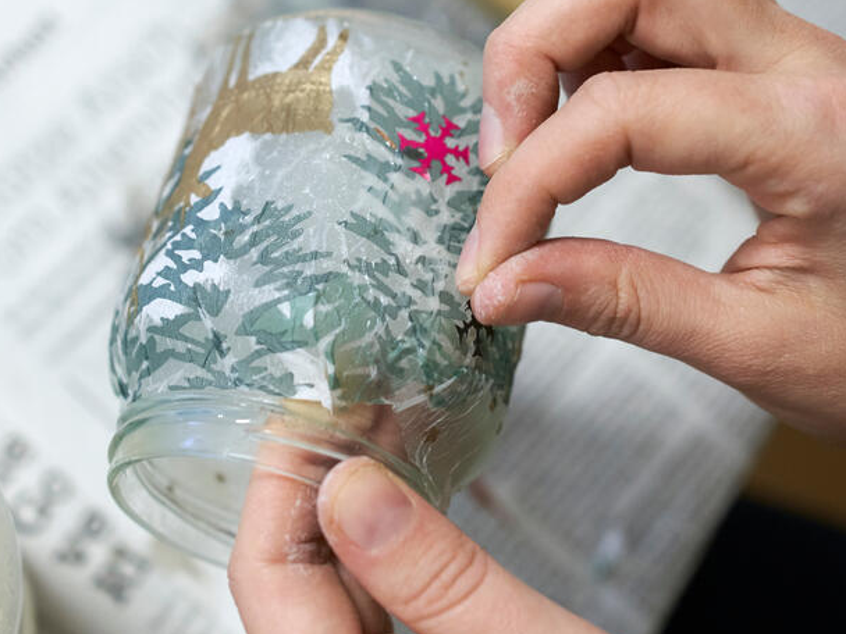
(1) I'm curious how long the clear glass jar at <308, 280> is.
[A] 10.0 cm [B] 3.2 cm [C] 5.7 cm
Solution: A
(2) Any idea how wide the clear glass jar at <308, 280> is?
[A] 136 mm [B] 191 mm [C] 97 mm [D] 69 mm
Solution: D
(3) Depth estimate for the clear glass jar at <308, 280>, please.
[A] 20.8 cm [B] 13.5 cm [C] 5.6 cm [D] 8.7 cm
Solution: A
